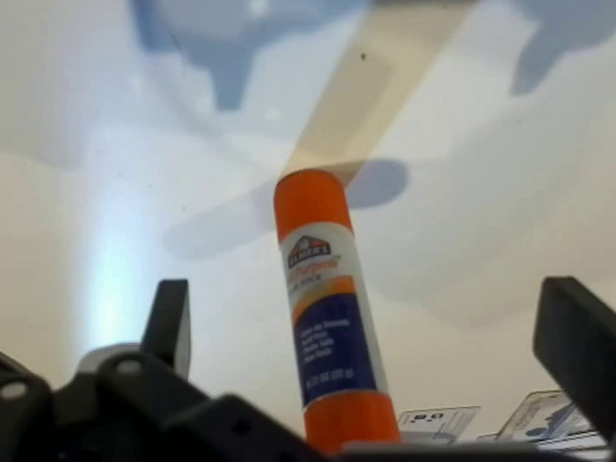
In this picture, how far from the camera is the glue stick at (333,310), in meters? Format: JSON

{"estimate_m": 0.200}

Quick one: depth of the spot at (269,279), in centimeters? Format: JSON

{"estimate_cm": 28.7}

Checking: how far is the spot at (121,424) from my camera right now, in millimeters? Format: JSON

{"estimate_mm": 107}

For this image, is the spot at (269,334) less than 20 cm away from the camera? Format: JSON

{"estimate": false}

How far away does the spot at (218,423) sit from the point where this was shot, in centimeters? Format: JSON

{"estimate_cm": 9.1}

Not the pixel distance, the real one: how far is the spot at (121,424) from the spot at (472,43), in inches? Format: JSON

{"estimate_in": 6.0}

